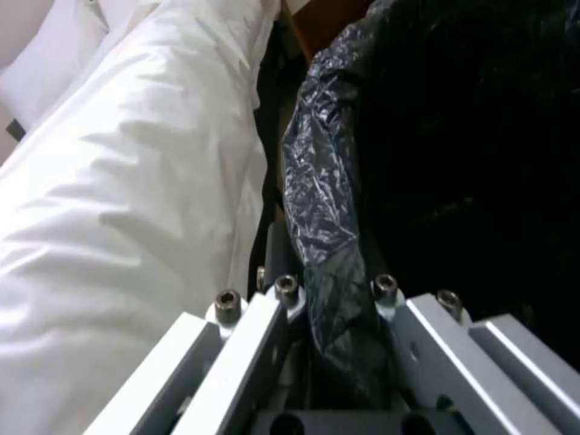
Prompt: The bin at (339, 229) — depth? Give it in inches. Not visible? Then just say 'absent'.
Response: 4

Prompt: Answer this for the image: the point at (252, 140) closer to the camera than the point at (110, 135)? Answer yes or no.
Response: No.

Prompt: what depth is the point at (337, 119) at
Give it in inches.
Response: 5

